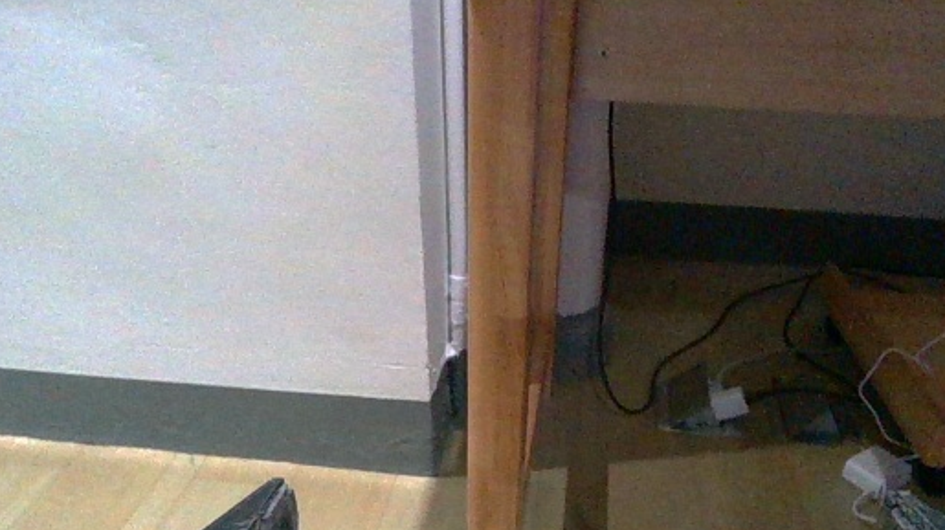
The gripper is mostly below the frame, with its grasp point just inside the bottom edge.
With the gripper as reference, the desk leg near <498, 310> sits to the left.
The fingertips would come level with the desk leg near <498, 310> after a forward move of 0.315m.
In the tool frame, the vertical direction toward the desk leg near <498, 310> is down.
